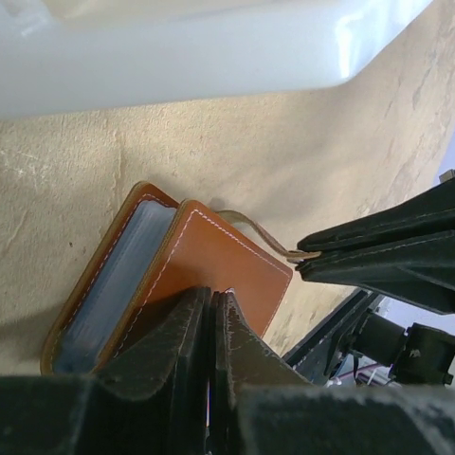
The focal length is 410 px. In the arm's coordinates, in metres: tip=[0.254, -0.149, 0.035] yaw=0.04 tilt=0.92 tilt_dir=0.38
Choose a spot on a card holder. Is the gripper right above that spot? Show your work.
Card holder: pixel (202, 255)
Spot straight below the gripper: (150, 263)
Error right in the image ≈ 0.002 m
Error up in the image ≈ 0.015 m
Image right, in the arm's axes = (cos(yaw), sin(yaw)) = (cos(0.04), sin(0.04)) = (0.999, 0.040)
Image up, in the arm's axes = (-sin(yaw), cos(yaw)) = (-0.040, 0.999)
Move = error right × image right + error up × image up = 0.002 × (0.999, 0.040) + 0.015 × (-0.040, 0.999) = (0.001, 0.015) m
Goal = tip + move = (0.254, -0.149) + (0.001, 0.015) = (0.255, -0.134) m
Length of the move = √(0.001² + 0.015²) = 0.015 m
Lined up (within 0.02 m)? 0.015 < 0.02, so yes
